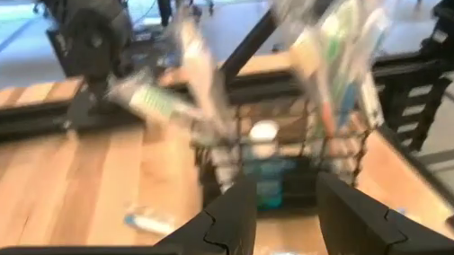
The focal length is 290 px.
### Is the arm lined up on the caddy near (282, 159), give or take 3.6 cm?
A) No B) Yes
A

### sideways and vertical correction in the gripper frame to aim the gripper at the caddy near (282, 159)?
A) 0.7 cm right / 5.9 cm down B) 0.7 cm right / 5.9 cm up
A

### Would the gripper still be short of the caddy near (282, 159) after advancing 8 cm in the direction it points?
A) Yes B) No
A

